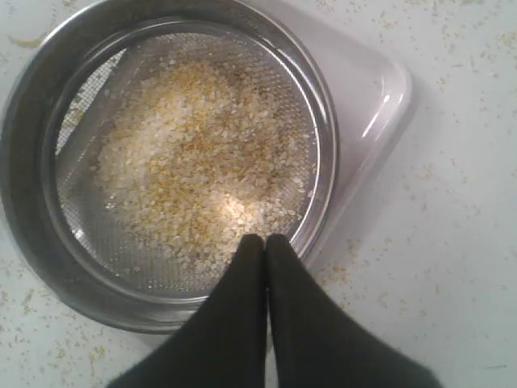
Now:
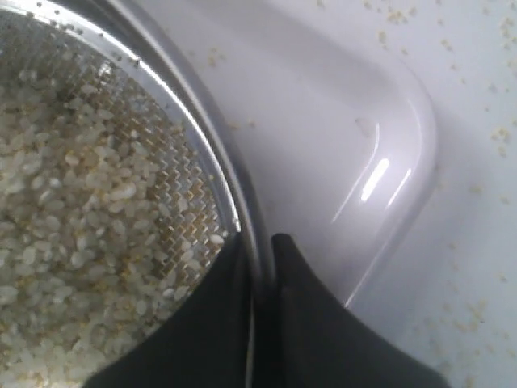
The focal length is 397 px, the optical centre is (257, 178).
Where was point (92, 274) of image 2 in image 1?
[250, 147]
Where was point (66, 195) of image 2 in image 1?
[240, 112]
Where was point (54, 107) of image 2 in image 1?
[234, 77]
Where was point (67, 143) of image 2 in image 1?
[239, 92]
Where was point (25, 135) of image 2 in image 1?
[220, 88]
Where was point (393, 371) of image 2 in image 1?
on the gripper
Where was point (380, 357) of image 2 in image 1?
on the gripper
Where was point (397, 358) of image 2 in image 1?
on the gripper
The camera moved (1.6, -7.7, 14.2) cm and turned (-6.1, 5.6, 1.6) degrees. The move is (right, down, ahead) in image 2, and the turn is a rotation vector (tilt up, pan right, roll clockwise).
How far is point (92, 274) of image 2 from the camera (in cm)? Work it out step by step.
Same point in image 1: (250, 147)
Lens distortion: small
Corrected for the turn = (250, 147) rotated by (6.1, -5.6, -1.6) degrees = (209, 104)
Disparity in y = 104 - 274 = -170 px
Pixels from centre = 104 - 178 = -74 px
Depth = (focal length * move down - pixels from centre * move ahead) / disparity = (397 * (-7.7) - (-74) * 14.2) / (-170) = (-3056.9 - (-1050.8)) / (-170) = -2006.1 / (-170) = 11.8 cm
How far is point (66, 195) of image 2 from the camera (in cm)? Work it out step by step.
Same point in image 1: (240, 112)
Lens distortion: small
Corrected for the turn = (240, 112) rotated by (6.1, -5.6, -1.6) degrees = (197, 68)
Disparity in x = 197 - 66 = 131 px
Pixels from centre = 197 - 257 = -60 px
Depth = (focal length * move right - pixels from centre * move ahead) / disparity = (397 * 1.6 - (-60) * 14.2) / 131 = (635.2 - (-852)) / 131 = 1487.2 / 131 = 11.4 cm
